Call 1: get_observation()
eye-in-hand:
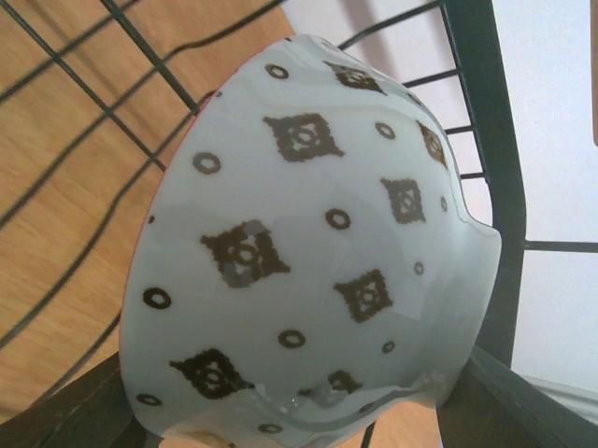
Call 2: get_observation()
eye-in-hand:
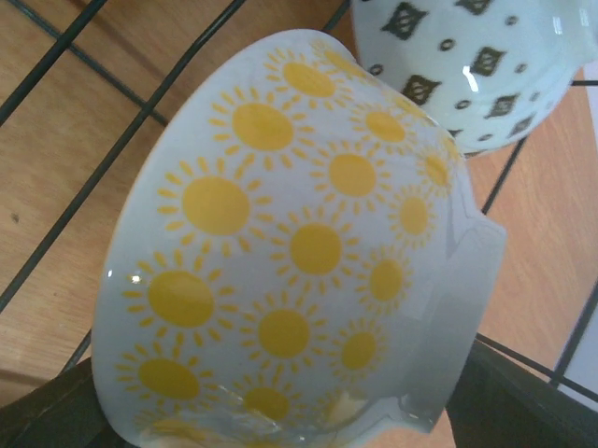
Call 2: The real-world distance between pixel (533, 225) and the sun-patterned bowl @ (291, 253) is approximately 360 mm.
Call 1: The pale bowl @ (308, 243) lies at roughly 59 mm from the camera.
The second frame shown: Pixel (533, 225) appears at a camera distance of 346 mm.
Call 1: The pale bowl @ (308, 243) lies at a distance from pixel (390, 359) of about 30 mm.
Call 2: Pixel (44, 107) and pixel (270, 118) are 84 mm apart.
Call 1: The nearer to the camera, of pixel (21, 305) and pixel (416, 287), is pixel (416, 287).
